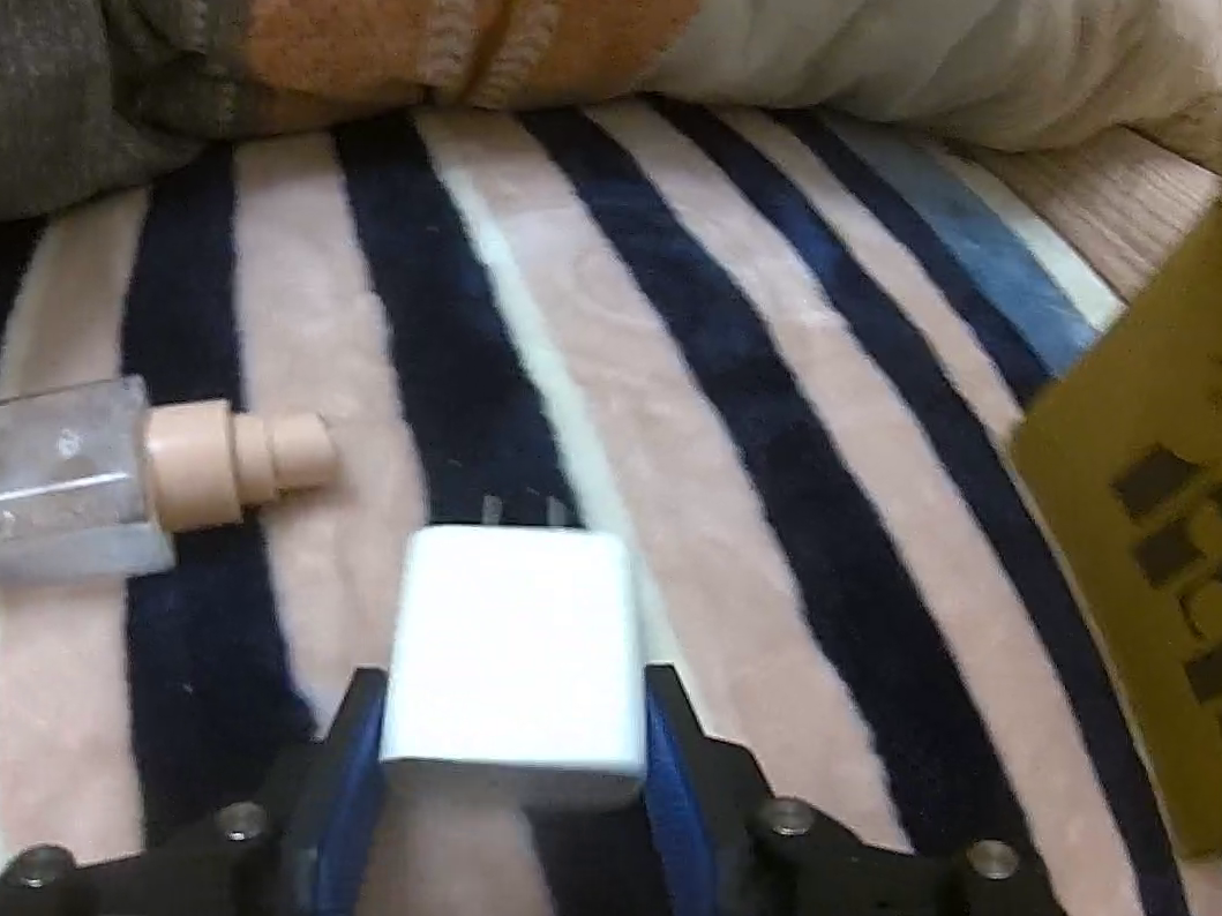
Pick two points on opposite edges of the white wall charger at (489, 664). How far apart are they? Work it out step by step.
Physical span: about 3.9 cm
Opposite edges: (391, 661), (641, 671)
Span in pixels = sqrt((641 - 391)^2 + (671 - 661)^2) = 250 px
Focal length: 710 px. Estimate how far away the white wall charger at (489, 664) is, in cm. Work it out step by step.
Distance = focal length * physical span / span in pixels = 710 * 3.9 / 250 = 11.1 cm
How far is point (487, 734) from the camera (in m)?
0.099
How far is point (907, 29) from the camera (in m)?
0.191
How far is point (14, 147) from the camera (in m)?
0.144
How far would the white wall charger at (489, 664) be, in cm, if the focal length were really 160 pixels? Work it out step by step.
Distance = focal length * physical span / span in pixels = 160 * 3.9 / 250 = 2.5 cm
